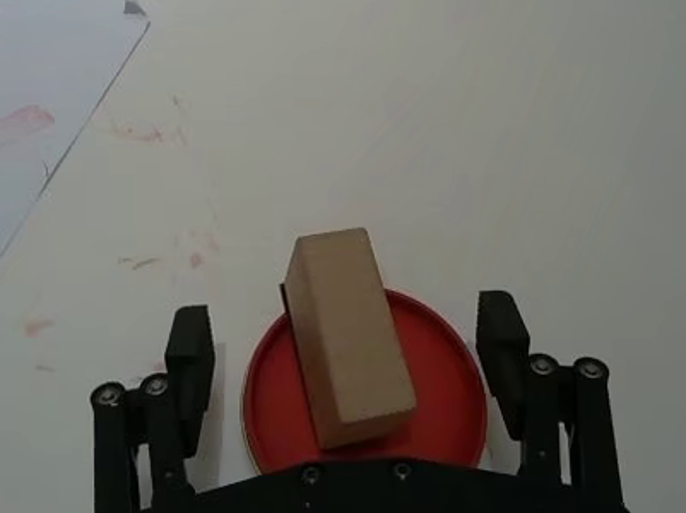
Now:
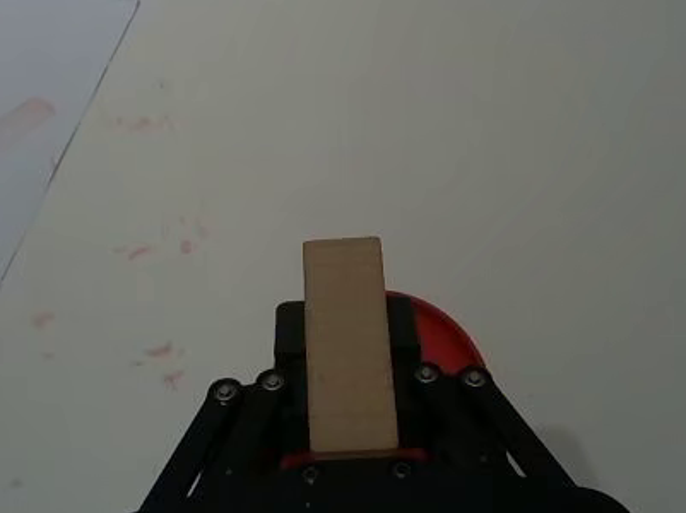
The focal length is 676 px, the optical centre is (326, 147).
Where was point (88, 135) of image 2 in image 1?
[88, 145]
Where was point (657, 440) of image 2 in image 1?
out of view
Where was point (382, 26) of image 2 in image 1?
[395, 62]
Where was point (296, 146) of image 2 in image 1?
[309, 169]
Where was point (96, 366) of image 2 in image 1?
[83, 387]
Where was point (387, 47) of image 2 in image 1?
[401, 82]
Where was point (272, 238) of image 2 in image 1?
[284, 260]
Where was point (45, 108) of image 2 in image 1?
[43, 115]
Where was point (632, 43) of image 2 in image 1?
[639, 95]
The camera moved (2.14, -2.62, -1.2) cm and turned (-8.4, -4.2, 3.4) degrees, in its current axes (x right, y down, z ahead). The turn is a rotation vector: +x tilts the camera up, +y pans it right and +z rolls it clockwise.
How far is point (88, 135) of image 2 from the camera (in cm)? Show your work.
In image 1: (88, 145)
Lens distortion: small
With the camera's turn undone = (88, 145) rotated by (8.4, 4.2, -3.4) degrees = (138, 59)
Disparity in y = 59 − 135 = -76 px
Pixels from centre = 59 − 147 = -88 px
Depth = (focal length × move down − pixels from centre × move ahead) ÷ disparity = (676 × (-2.62) − (-88) × (-1.2)) ÷ (-76) = (-1771.12 − 105.6) ÷ (-76) = -1876.72 ÷ (-76) = 24.7 cm
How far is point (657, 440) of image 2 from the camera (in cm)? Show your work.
In image 1: out of view, so can't triangulate
Depth ≈ 19.2 cm
